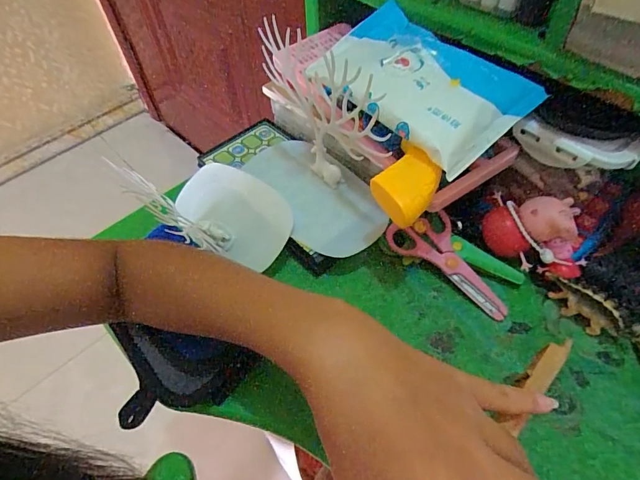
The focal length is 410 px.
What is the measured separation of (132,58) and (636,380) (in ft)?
6.018

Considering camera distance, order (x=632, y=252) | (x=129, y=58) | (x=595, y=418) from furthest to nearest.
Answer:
(x=129, y=58), (x=632, y=252), (x=595, y=418)

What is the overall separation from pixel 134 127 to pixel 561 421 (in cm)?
173.5

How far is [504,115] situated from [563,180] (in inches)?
4.02

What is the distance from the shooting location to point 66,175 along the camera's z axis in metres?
1.573

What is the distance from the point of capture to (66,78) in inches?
58.87

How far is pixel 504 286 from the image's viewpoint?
1.183ft

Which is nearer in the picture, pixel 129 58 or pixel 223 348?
pixel 223 348

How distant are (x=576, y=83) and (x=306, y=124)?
247 mm

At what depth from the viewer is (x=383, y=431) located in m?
0.178

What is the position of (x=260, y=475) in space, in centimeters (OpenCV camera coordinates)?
(-12.5, 49.5, 85.8)

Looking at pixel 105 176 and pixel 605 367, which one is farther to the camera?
pixel 105 176

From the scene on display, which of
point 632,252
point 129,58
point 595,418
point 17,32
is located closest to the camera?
point 595,418

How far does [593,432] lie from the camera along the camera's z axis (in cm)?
29.5

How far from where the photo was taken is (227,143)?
0.460 m

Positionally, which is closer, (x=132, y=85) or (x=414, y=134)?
(x=414, y=134)

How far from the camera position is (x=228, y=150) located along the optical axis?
46.0cm

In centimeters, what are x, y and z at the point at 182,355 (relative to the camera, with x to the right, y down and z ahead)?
(-10.3, 8.7, 30.7)

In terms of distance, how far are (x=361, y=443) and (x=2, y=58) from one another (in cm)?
174.2

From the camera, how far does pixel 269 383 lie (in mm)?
307

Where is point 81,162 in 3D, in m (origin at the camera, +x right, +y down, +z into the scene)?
(-0.930, -0.302, 1.596)

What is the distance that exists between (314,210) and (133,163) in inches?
59.87

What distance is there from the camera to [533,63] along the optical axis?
322 millimetres
